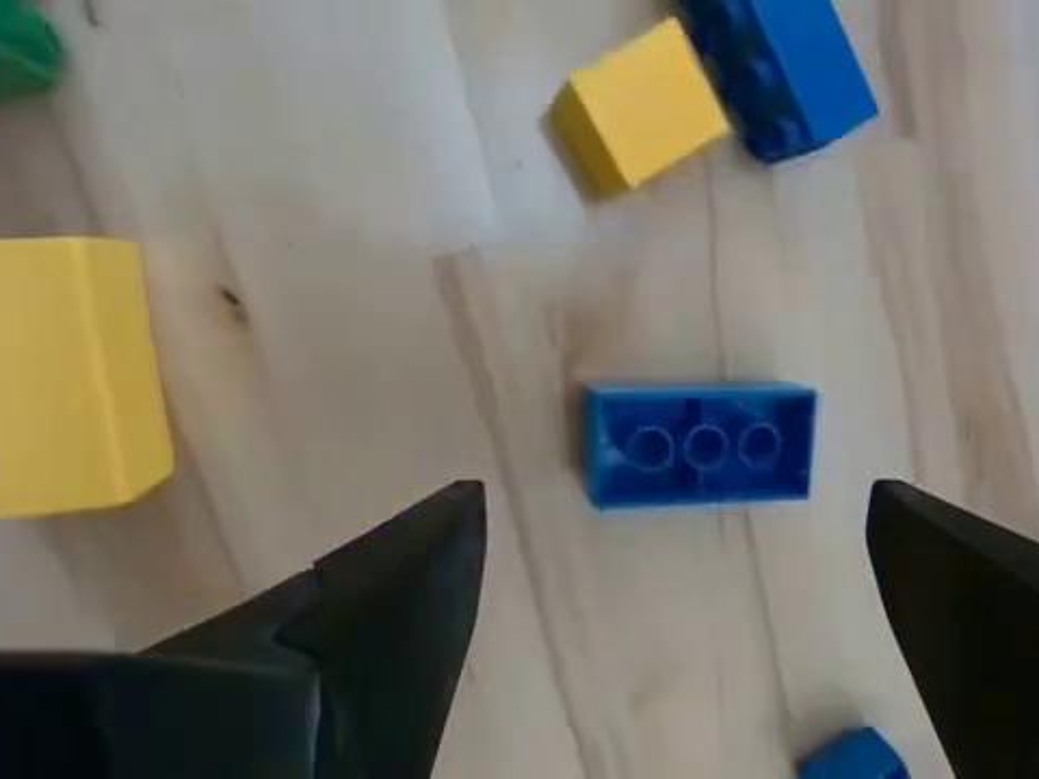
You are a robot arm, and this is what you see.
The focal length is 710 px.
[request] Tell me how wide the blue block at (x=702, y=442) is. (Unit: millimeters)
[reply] around 34 mm
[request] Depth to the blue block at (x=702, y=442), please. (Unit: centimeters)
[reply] around 19.6 cm
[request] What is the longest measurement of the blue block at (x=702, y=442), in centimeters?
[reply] around 6.6 cm
